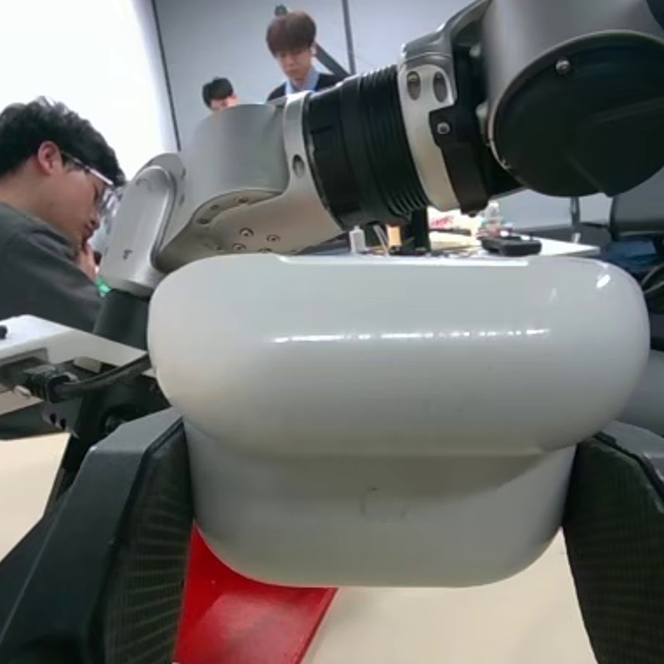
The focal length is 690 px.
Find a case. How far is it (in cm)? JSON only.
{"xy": [397, 412], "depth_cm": 7.4}
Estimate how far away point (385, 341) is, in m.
0.074
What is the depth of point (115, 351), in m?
0.263
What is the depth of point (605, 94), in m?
0.218
